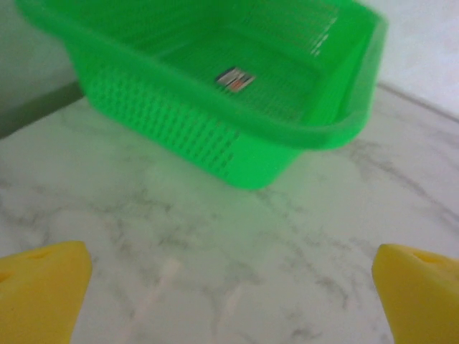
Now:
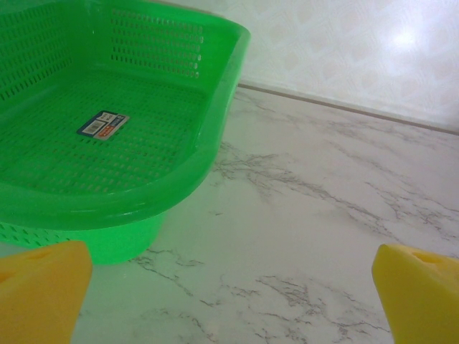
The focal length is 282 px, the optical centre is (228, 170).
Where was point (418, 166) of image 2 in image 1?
out of view
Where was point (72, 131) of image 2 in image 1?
[210, 78]
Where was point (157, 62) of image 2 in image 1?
[283, 34]
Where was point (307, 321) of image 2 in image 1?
hidden
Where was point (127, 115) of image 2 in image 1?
[253, 75]
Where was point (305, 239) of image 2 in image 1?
[396, 222]
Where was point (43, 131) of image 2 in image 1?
[188, 72]
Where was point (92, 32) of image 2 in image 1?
out of view
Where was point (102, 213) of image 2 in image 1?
[292, 137]
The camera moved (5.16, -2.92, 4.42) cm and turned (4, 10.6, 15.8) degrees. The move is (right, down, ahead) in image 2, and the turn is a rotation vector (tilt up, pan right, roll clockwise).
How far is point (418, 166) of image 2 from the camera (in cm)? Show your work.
In image 1: out of view, so can't triangulate
Estimated depth ~ 35.8 cm
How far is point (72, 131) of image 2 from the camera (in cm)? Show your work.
In image 1: (210, 78)
Lens distortion: small
Without the rotation = (210, 78) rotated by (-4, -10.6, -15.8) degrees = (135, 112)
Disparity in x = 135 - 72 = 63 px
Pixels from centre = 135 - 228 = -93 px
Depth = (focal length * move right - pixels from centre * move ahead) / disparity = (282 * 5.16 - (-93) * 4.42) / 63 = (1455.12 - (-411.06)) / 63 = 1866.18 / 63 = 29.6 cm
